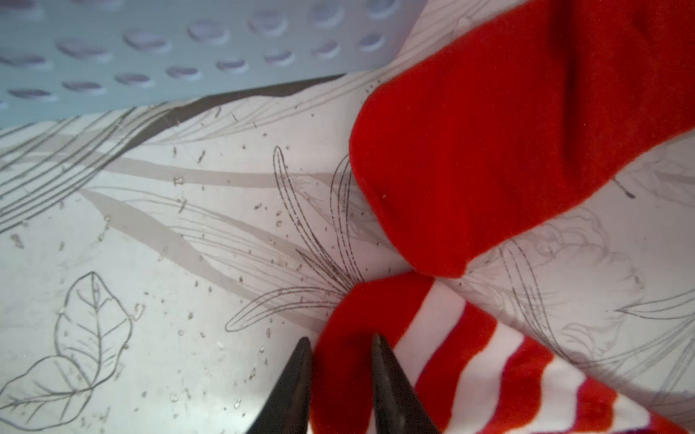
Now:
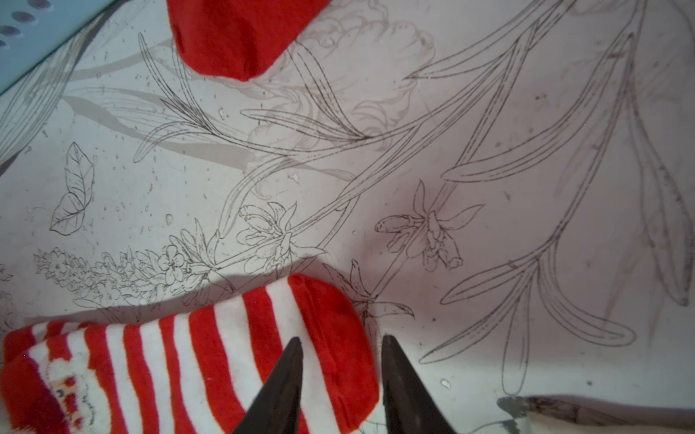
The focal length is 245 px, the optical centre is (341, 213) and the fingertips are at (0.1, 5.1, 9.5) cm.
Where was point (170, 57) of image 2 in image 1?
[327, 198]
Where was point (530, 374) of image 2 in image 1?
out of view
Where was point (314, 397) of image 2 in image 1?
out of view
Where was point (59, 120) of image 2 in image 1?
[65, 228]
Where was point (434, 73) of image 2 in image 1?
[642, 313]
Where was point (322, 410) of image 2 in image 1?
out of view
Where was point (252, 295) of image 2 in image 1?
out of view
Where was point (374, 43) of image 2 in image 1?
[591, 267]
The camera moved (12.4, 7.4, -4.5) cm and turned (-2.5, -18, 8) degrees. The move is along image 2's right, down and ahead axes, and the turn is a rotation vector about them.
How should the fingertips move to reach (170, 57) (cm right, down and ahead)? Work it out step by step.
In image 1: (327, 198)
Lens distortion: small
Without the rotation = (327, 198) rotated by (2.5, 18, -8) degrees = (402, 183)
Shift in x = 402 − 170 = 232 px
Pixels from centre = 402 − 341 = 61 px
Depth = (focal length × move right − pixels from centre × move ahead) ÷ shift = (245 × 12.4 − 61 × (-4.5)) ÷ 232 = (3038 − (-274.5)) ÷ 232 = 3312.5 ÷ 232 = 14.3 cm
Right of the camera ≈ -10.0 cm
Down from the camera ≈ -8.5 cm
From the fingertips = (right, down, depth) − fingertips = (-10.0, -8.5, 14.3) − (0.1, 5.1, 9.5) = (-10.1, -13.6, 4.8) cm
Between the fingers? no
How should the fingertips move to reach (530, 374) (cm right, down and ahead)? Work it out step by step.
In image 1: out of view, so can't triangulate
Depth by eye ≈ 10.4 cm
Right of the camera ≈ 8.1 cm
Down from the camera ≈ 6.4 cm
From the fingertips = (right, down, depth) − fingertips = (8.1, 6.4, 10.4) − (0.1, 5.1, 9.5) = (8.0, 1.3, 0.9) cm
Between the fingers? no
